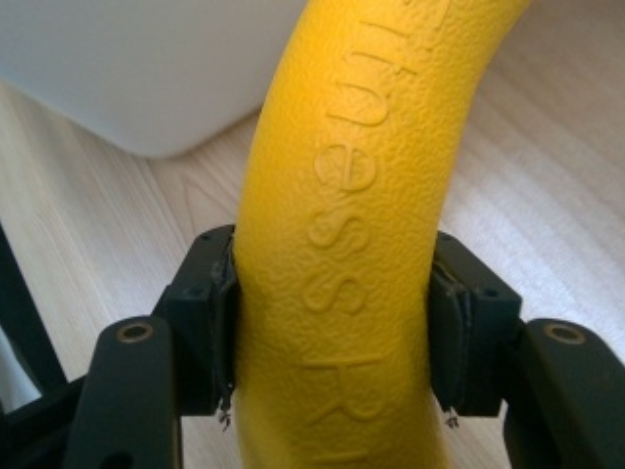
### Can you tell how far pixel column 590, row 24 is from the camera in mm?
Approximately 177 mm.

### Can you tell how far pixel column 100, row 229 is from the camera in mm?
Approximately 212 mm.

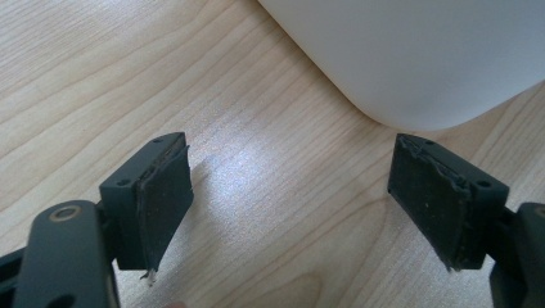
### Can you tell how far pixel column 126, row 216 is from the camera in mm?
Approximately 66 mm.

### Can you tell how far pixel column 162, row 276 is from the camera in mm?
Approximately 101 mm.

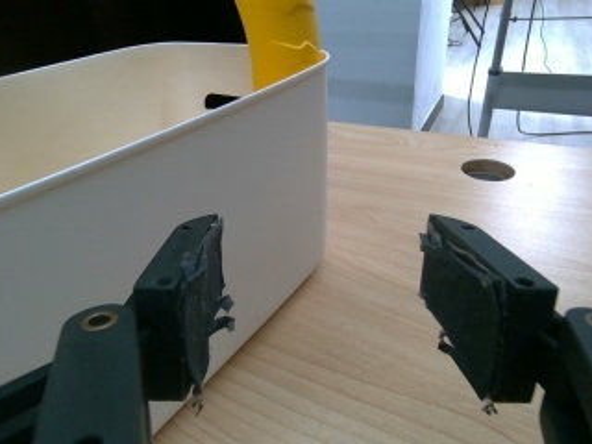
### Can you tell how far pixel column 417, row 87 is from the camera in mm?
Approximately 1681 mm.

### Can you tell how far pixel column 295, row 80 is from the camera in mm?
Approximately 195 mm.

